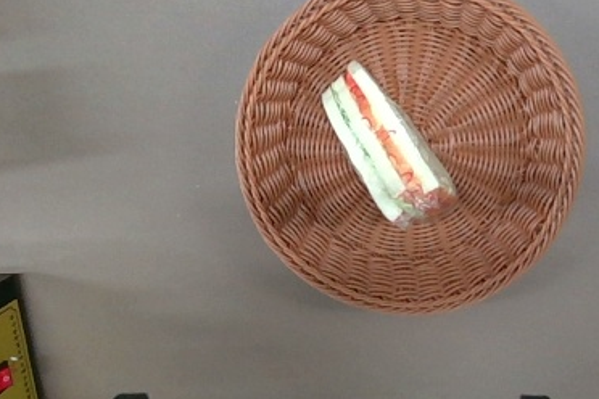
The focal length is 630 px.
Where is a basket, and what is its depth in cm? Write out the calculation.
Position in the image: (483, 82)
Opposite edges: (237, 140), (583, 140)
Size in pixels = 583 − 237 = 346 px
True size ≈ 28.9 cm
Depth = focal length × true size / size in pixels = 630 × 28.9 / 346 = 52.6 cm
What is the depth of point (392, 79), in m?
0.549
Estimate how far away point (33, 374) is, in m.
0.641
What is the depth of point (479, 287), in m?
0.558
